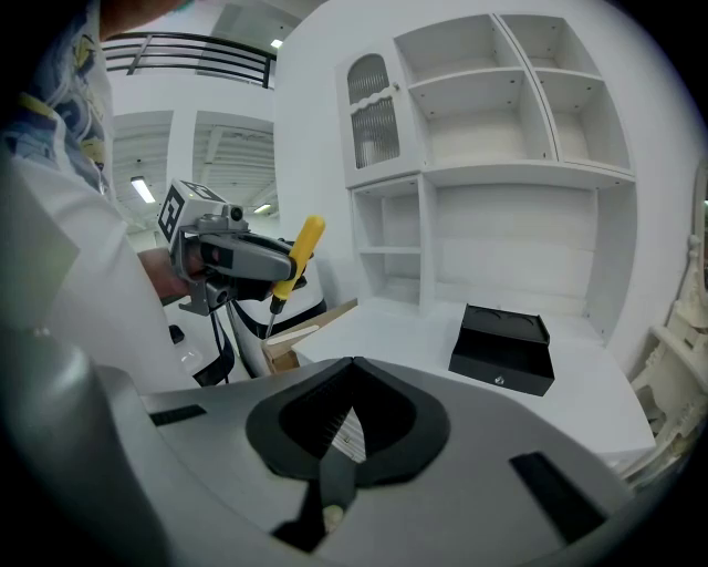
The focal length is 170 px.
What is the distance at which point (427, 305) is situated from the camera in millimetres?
595

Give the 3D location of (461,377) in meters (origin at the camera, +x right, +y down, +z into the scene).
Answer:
(0.244, 0.220, 0.315)

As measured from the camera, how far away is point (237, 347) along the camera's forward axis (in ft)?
3.61

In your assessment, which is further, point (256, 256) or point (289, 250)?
point (289, 250)

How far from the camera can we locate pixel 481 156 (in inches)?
18.29

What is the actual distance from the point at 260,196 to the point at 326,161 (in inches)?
162.76

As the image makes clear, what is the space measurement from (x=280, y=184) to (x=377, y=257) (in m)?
1.25

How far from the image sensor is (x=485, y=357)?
0.34 meters

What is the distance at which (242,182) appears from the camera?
2.85m

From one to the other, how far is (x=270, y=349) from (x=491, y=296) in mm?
932

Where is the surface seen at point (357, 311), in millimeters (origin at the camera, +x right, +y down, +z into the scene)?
(10, 127, 685)

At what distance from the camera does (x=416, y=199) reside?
2.254 ft

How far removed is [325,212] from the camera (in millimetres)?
1066

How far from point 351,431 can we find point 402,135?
96.0cm

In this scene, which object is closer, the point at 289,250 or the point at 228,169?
the point at 289,250

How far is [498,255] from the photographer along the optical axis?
21.41 inches

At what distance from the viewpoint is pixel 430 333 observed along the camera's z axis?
1.609 feet

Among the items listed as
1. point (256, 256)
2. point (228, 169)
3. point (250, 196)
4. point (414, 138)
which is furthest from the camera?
point (250, 196)

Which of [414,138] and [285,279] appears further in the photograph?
[414,138]

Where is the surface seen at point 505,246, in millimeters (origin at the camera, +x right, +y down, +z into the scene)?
(584, -135, 520)

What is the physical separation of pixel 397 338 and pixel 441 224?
20.14 inches

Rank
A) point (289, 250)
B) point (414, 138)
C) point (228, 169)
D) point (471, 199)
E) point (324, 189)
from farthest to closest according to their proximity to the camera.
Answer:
point (228, 169) → point (324, 189) → point (471, 199) → point (414, 138) → point (289, 250)

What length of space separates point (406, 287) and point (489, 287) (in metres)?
0.38
